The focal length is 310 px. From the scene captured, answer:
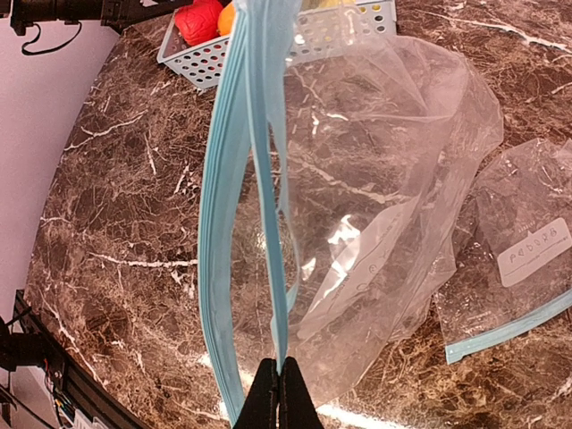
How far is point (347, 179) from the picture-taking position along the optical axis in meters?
0.278

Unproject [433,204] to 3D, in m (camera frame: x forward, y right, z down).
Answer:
(0.240, 0.134, -0.009)

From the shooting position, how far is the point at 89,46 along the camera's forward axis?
58.8 centimetres

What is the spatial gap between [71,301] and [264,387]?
0.490 m

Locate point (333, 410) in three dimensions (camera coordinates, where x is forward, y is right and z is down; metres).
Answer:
(0.229, 0.050, 0.172)

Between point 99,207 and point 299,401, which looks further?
point 99,207

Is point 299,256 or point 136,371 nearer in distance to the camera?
point 299,256

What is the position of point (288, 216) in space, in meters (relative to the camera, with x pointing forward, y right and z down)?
(0.282, 0.010, 0.001)

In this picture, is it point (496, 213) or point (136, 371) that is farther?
point (136, 371)

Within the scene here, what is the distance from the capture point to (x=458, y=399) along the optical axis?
0.626ft

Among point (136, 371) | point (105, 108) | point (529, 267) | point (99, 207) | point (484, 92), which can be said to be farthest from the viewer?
point (105, 108)

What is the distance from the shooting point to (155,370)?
0.314 metres

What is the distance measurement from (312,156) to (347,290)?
0.129 metres

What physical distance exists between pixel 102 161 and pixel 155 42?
265mm

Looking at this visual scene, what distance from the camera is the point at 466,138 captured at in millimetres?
241

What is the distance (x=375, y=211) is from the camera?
0.851ft

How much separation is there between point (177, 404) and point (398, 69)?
17.18 inches

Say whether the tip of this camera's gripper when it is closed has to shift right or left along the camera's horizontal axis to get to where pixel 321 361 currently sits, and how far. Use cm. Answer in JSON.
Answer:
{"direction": "right", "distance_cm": 3.7}

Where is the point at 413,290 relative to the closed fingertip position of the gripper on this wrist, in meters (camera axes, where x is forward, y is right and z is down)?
(0.135, 0.111, 0.009)

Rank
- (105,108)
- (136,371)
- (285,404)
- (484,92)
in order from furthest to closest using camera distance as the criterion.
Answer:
1. (105,108)
2. (136,371)
3. (484,92)
4. (285,404)

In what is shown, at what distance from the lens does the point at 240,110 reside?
0.230ft

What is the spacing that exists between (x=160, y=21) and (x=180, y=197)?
1.503 ft

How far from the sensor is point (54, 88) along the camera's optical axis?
1.757 feet

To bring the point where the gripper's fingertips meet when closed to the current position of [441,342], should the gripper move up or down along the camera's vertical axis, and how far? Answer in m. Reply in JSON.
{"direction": "down", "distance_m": 0.052}

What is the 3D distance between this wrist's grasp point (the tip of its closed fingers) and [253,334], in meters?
0.197

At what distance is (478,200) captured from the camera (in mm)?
226

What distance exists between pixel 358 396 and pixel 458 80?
12.35 inches
